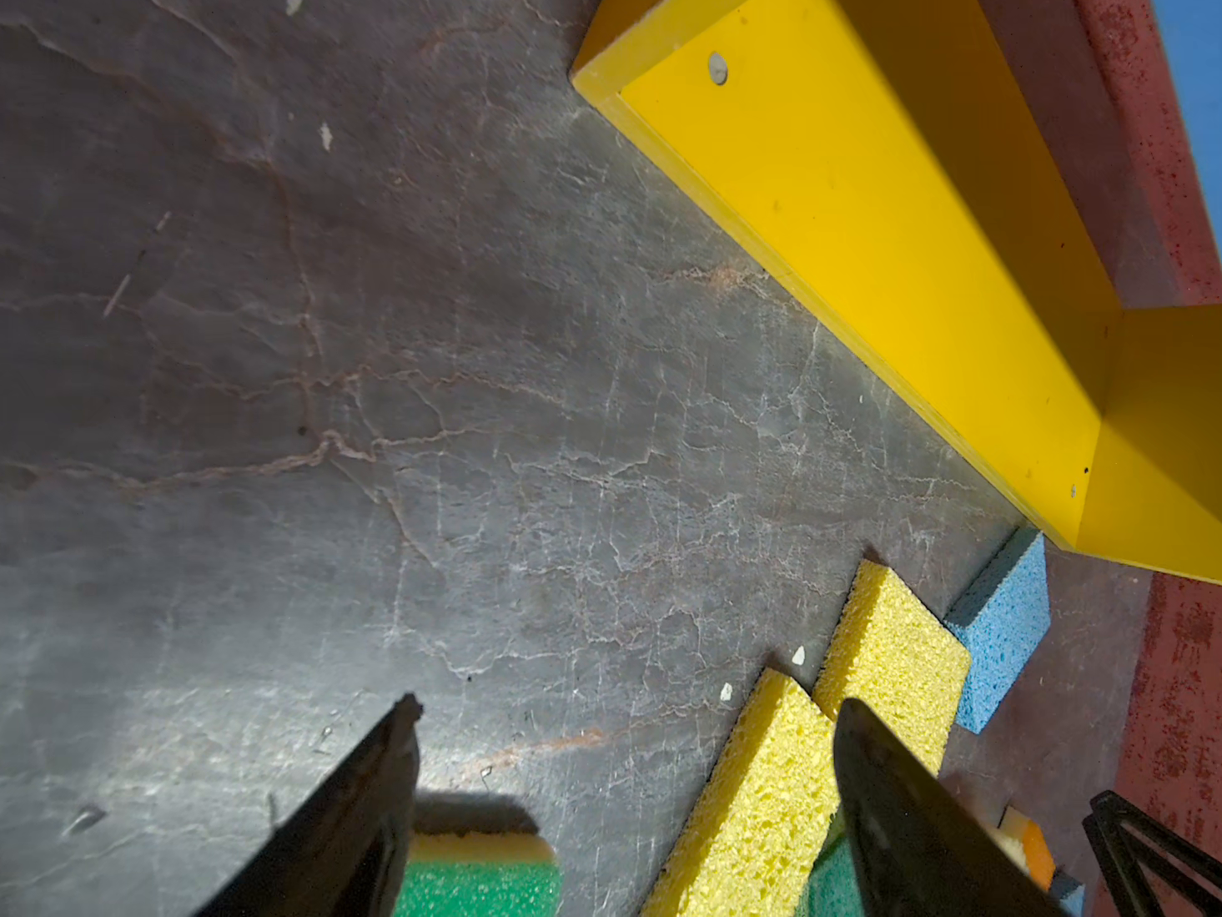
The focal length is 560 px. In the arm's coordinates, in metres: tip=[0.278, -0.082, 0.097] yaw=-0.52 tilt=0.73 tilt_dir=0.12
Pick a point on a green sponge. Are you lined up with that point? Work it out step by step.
Green sponge: at (480, 886)
Going straight down, the gripper lands at: (444, 583)
Offset right in the picture ≈ 0.003 m
Offset up in the picture ≈ -0.076 m
Picture right, in the arm's axes = (cos(yaw), sin(yaw)) = (cos(-0.52), sin(-0.52)) = (0.868, -0.497)
Picture up, in the arm's axes = (-sin(yaw), cos(yaw)) = (0.497, 0.868)
Move = offset right × picture right + offset up × picture up = 0.003 × (0.868, -0.497) + (-0.076) × (0.497, 0.868) = (-0.035, -0.067) m
New position = tip + move = (0.278, -0.082) + (-0.035, -0.067) = (0.243, -0.149) m
Distance to move = √((-0.035)² + (-0.067)²) = 0.076 m
Lined up (within 0.02 m)? 0.076 ≥ 0.02, so no
